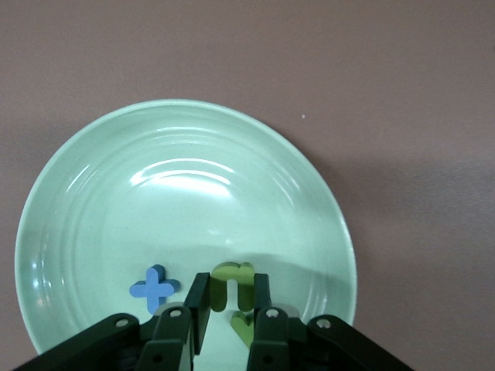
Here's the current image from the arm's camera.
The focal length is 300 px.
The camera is 18 centimeters above the table.
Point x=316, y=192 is 2 centimeters above the table.
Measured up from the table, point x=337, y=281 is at 2 centimeters.
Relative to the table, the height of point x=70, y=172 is 2 centimeters.
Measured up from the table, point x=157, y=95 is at 0 centimeters.
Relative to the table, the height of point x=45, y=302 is 2 centimeters.
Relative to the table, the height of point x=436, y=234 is 0 centimeters.
